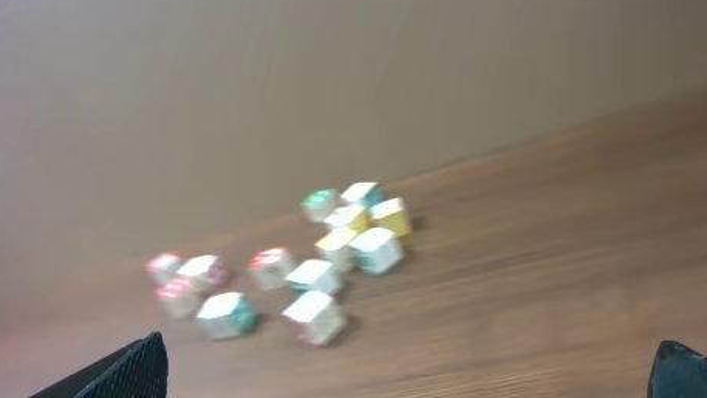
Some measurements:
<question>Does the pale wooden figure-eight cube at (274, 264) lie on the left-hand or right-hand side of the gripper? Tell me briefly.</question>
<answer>I'd say left.</answer>
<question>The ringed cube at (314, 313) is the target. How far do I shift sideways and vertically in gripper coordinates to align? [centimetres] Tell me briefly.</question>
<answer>Shift 7.7 centimetres left and 19.4 centimetres down.</answer>
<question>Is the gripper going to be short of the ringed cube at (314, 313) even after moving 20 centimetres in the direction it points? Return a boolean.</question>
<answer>true</answer>
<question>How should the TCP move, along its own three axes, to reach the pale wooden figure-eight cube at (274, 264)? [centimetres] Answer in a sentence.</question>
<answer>Move the gripper 13.8 centimetres left, 21.7 centimetres down and 35.3 centimetres forward.</answer>
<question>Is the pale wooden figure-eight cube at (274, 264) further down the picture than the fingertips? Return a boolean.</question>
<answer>False.</answer>
